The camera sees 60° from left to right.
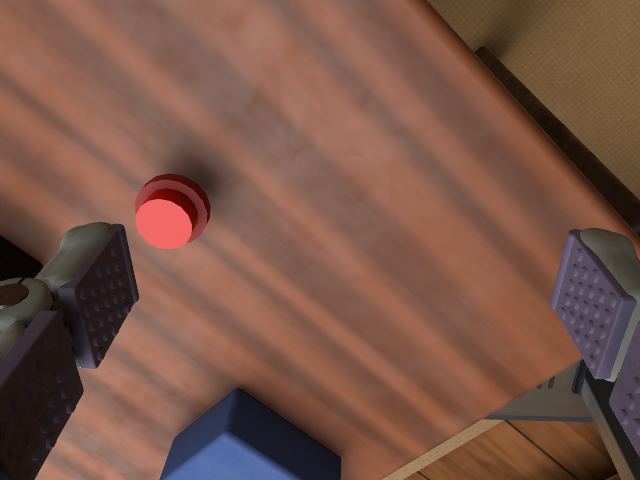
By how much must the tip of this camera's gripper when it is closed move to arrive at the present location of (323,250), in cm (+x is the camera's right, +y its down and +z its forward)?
(-0.3, 0.2, 27.4)

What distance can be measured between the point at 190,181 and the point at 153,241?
0.149 ft

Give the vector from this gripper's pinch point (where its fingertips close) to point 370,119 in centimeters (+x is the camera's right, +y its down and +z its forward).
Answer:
(2.7, -8.4, 22.2)

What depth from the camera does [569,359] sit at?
17.81 inches

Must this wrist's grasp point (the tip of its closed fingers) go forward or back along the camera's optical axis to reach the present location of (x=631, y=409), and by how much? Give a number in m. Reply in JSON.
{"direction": "back", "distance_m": 0.035}

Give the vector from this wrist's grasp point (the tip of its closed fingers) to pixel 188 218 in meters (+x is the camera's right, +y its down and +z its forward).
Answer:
(-0.088, -0.019, 0.206)

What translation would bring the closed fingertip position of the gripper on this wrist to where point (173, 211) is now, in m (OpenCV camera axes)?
(-0.097, -0.023, 0.204)

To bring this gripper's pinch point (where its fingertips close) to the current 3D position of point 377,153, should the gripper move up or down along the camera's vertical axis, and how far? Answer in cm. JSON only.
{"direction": "up", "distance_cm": 6.4}

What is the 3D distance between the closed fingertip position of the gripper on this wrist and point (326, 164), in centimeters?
24.6

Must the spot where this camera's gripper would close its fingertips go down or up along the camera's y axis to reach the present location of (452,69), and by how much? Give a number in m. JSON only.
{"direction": "up", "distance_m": 0.111}

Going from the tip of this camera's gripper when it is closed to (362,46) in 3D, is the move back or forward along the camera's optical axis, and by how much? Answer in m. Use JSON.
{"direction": "forward", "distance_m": 0.199}

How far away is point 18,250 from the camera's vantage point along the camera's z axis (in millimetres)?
423

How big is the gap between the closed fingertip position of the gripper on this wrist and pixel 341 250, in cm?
27.3

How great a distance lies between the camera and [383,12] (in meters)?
0.33

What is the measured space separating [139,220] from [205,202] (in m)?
0.04

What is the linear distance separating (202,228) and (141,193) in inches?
1.75

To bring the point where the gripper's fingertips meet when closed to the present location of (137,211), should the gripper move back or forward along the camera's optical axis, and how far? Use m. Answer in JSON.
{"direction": "forward", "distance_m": 0.224}

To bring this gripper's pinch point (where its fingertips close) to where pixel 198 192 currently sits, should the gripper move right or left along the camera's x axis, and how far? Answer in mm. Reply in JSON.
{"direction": "left", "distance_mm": 84}

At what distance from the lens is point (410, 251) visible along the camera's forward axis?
0.41m

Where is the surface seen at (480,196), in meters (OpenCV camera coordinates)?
(0.111, -0.030, 0.385)
